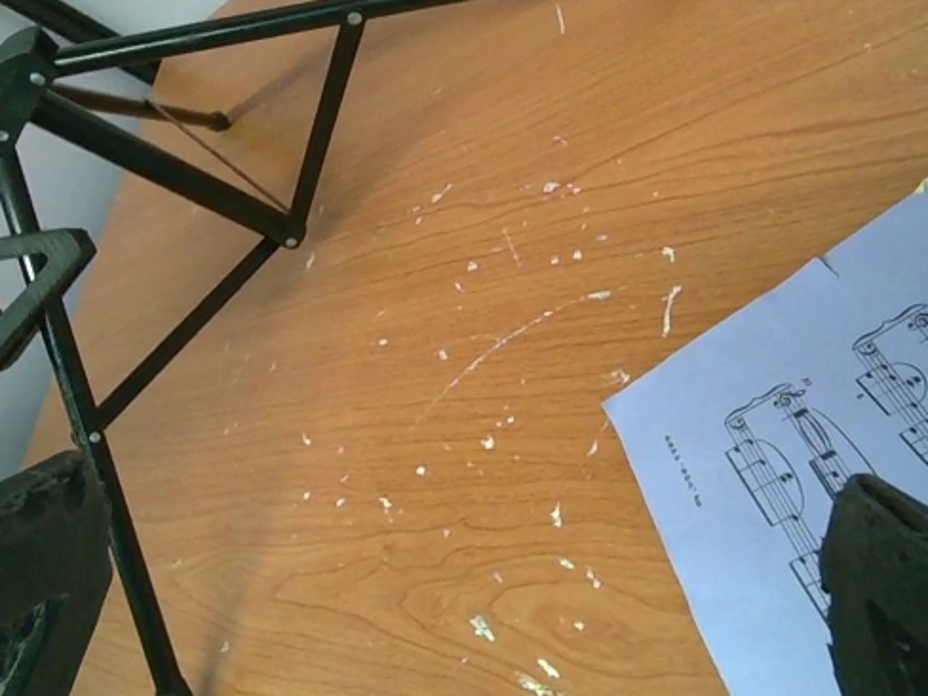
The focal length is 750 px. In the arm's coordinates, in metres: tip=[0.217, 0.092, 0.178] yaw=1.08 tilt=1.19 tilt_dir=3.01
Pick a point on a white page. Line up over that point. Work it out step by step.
White page: pixel (902, 337)
Spot straight below the gripper: (889, 606)
Gap right in the picture ≈ 0.026 m
Gap up in the picture ≈ 0.070 m
Picture right, in the arm's axes = (cos(yaw), sin(yaw)) = (cos(1.08), sin(1.08)) = (0.471, 0.882)
Picture up, in the arm's axes = (-sin(yaw), cos(yaw)) = (-0.882, 0.471)
Move = gap right × picture right + gap up × picture up = 0.026 × (0.471, 0.882) + 0.070 × (-0.882, 0.471) = (-0.049, 0.056) m
Target = tip + move = (0.217, 0.092) + (-0.049, 0.056) = (0.168, 0.148) m
Length of the move = √((-0.049)² + 0.056²) = 0.074 m
Lined up already (within 0.02 m)? 0.074 ≥ 0.02, so no
